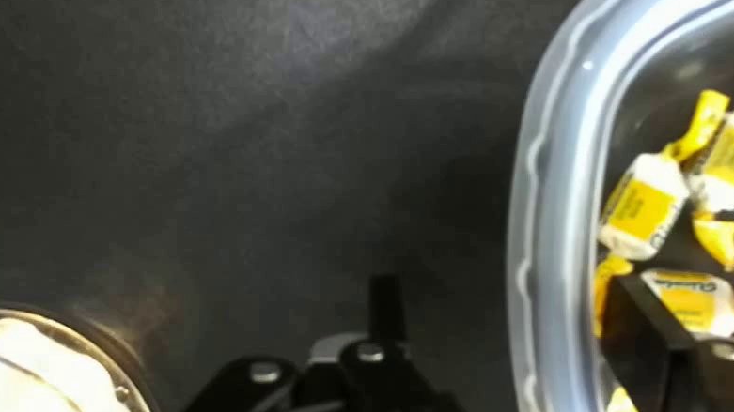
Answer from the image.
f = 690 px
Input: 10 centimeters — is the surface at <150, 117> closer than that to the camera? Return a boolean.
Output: False
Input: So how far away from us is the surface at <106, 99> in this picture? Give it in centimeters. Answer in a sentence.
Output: The surface at <106, 99> sits 18.9 centimeters from the camera.
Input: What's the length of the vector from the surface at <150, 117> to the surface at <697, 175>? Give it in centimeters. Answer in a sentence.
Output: The estimated distance from the surface at <697, 175> to the surface at <150, 117> is 14.0 centimeters.
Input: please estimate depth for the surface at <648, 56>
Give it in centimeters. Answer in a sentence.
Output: The surface at <648, 56> has a depth from the camera of 12.6 centimeters.
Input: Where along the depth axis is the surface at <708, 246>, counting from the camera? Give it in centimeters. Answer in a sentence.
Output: The surface at <708, 246> appears at a camera distance of 16.8 centimeters.
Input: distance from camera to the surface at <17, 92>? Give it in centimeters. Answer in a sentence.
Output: The depth of the surface at <17, 92> is 19.1 centimeters.
